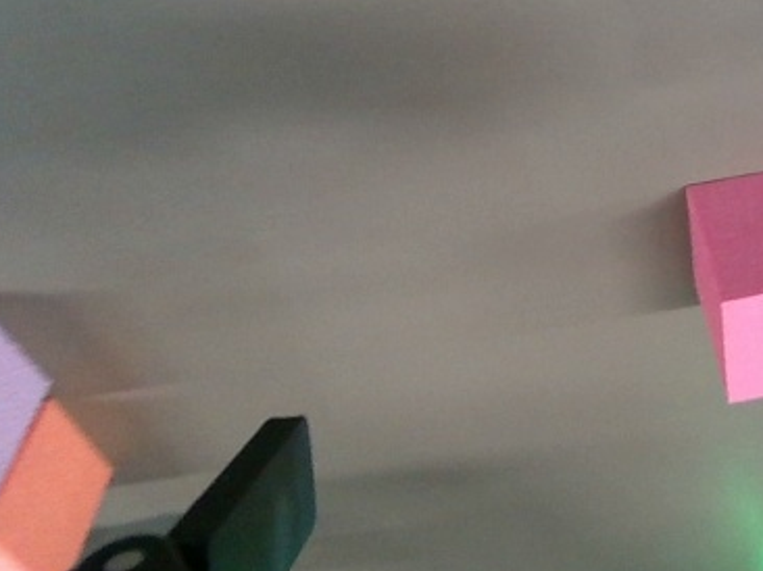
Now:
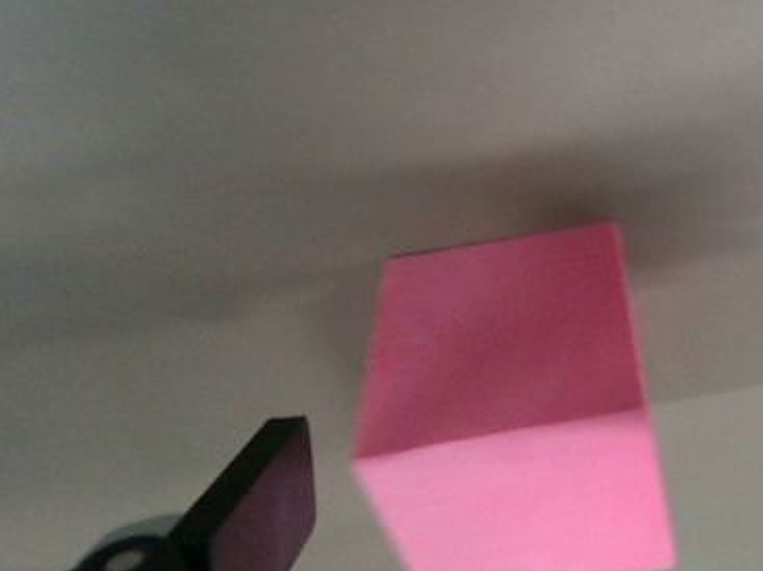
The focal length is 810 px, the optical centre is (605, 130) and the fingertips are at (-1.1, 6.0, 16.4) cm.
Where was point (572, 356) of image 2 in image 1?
out of view
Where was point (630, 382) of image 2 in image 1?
out of view
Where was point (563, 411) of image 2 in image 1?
out of view
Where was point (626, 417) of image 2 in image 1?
out of view
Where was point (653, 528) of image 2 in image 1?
out of view
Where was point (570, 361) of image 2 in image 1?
out of view
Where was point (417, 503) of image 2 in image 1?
[746, 330]
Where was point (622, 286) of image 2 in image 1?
out of view
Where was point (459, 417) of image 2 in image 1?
out of view
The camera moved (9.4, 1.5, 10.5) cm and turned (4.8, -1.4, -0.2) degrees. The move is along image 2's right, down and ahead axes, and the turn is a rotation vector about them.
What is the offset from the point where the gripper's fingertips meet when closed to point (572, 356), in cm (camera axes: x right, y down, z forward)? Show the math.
In image 1: out of view, so can't triangulate
Estimated depth ≈ 17.2 cm
Right of the camera = (x − centre x) × depth / focal length = (572 − 605) × 17.2 / 810 = -0.7 cm
Down from the camera = (y − centre y) × depth / focal length = (356 − 130) × 17.2 / 810 = 4.8 cm
From the fingertips = (right, down, depth) − fingertips = (-0.7, 4.8, 17.2) − (-1.1, 6.0, 16.4) = (0.4, -1.2, 0.8) cm
Would closing now pinch that exact spot? maybe
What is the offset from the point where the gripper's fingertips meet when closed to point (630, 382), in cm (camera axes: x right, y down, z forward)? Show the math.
In image 1: out of view, so can't triangulate
Estimated depth ≈ 16.4 cm
Right of the camera = (x − centre x) × depth / focal length = (630 − 605) × 16.4 / 810 = 0.5 cm
Down from the camera = (y − centre y) × depth / focal length = (382 − 130) × 16.4 / 810 = 5.1 cm
From the fingertips = (right, down, depth) − fingertips = (0.5, 5.1, 16.4) − (-1.1, 6.0, 16.4) = (1.6, -0.9, 0.0) cm
Would closing now pinch that exact spot? yes
